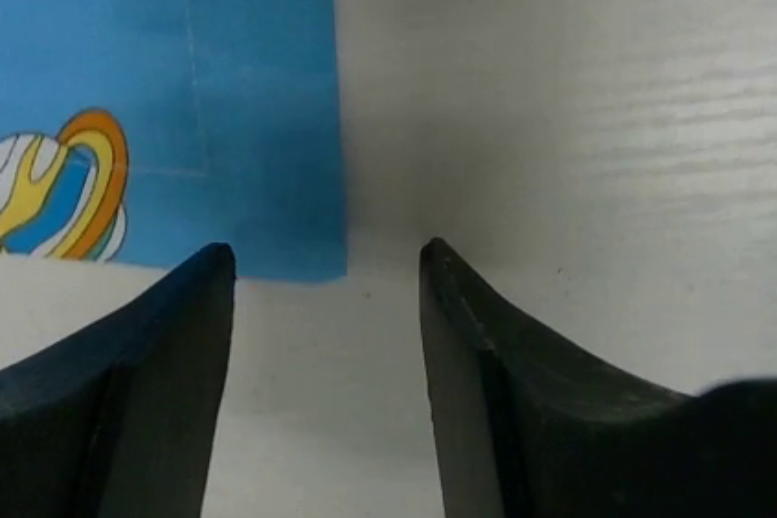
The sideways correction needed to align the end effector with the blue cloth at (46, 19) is 5.7cm left.
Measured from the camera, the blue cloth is 14.8cm away.
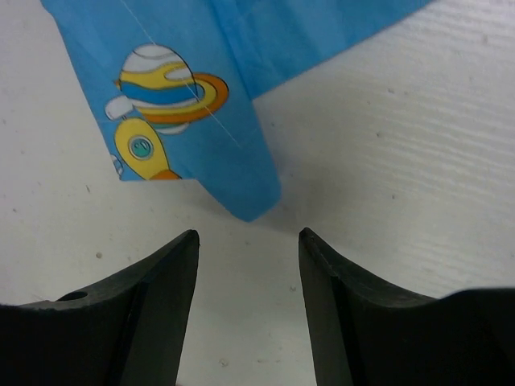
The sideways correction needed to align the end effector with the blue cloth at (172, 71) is 3.1cm left.
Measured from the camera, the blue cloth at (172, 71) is 13.2cm away.
